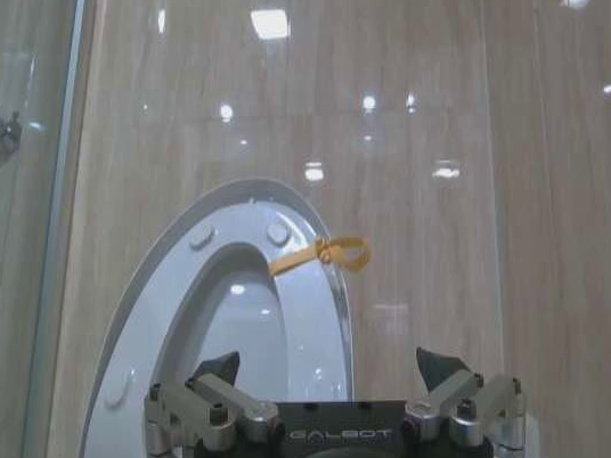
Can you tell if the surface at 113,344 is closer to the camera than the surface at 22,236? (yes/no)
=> yes
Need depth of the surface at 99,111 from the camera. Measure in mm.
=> 1019
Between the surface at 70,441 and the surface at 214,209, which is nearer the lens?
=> surface at 214,209
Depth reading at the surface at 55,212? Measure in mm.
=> 931
